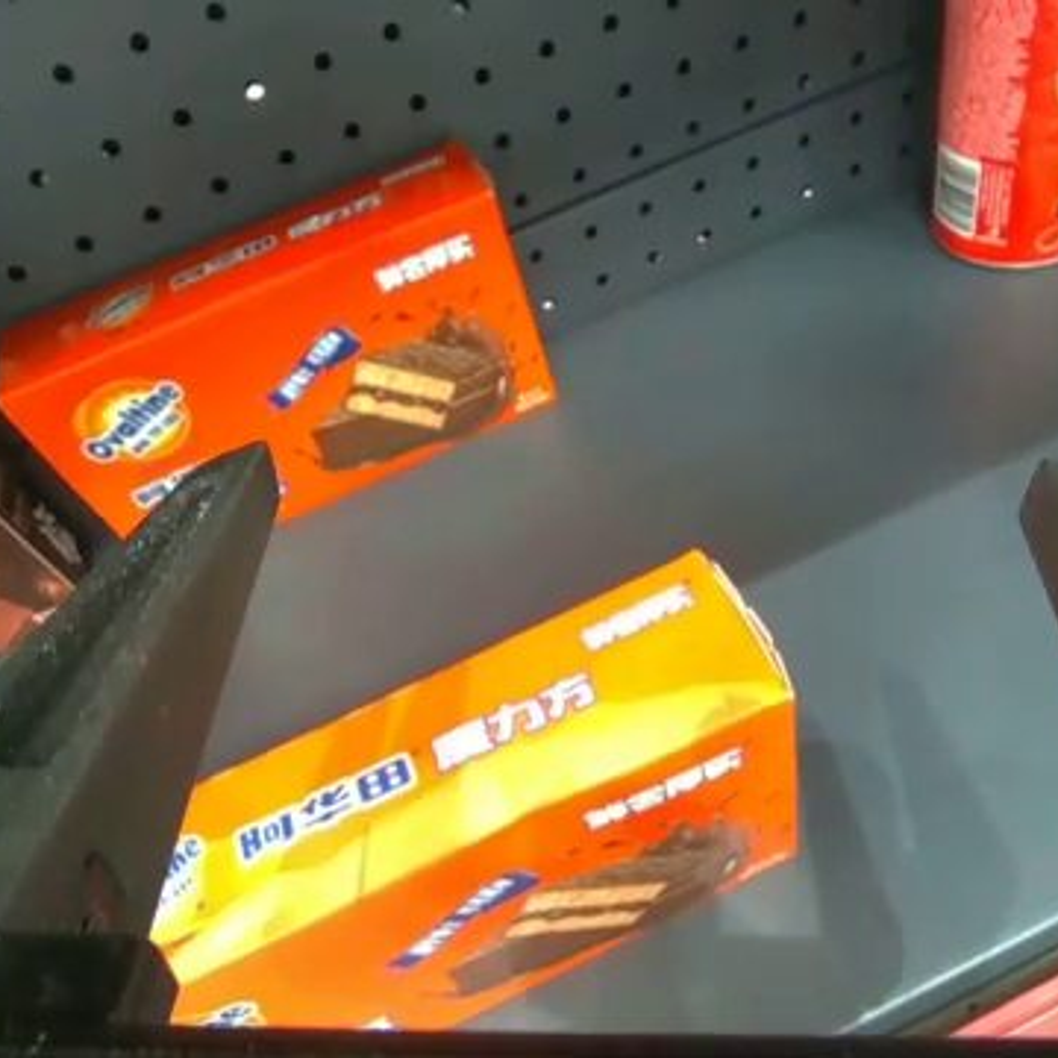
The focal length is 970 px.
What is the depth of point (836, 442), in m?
0.36
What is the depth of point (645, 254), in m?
0.41
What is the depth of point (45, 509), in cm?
36.9
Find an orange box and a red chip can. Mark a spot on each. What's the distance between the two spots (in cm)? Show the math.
Orange box: pixel (327, 339), depth ~ 33.8 cm
Red chip can: pixel (1038, 74), depth ~ 32.8 cm
Offset in the image plane ~ 26.0 cm
Depth offset = 33.8 - 32.8 = 1.0 cm
Distance = sqrt(offset in the image plane**2 + depth offset**2) = sqrt(26.0**2 + 1.0**2) = 26.0 cm
